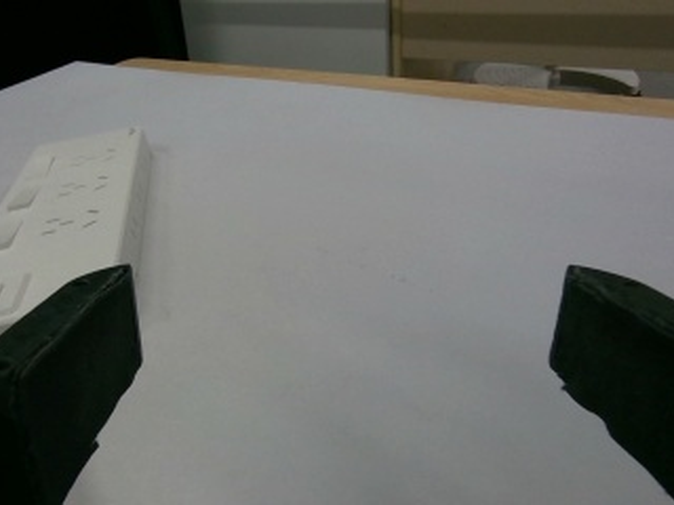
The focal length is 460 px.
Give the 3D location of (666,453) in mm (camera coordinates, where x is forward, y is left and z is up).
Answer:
(73, -50, -30)

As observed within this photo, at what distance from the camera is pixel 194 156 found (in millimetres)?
361

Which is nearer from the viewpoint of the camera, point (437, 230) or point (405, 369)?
point (405, 369)

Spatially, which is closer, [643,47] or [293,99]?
[293,99]

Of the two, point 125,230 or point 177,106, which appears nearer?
point 125,230

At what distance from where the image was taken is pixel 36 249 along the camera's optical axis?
0.763ft

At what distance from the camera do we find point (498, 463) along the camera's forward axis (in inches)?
6.06

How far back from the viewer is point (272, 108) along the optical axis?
0.429 m

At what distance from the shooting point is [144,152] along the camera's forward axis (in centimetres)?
34.4

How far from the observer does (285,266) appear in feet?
0.799

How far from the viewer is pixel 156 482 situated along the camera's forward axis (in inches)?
6.07

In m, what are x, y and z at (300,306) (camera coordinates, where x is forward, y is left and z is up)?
(0.219, 0.018, -0.026)

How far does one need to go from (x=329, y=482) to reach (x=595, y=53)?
1479mm

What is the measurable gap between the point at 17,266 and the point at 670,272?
0.316 metres

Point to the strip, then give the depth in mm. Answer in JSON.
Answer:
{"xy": [53, 234], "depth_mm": 242}

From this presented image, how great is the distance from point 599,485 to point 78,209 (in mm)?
279

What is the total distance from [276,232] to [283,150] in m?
0.111

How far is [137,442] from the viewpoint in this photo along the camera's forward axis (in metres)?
0.167
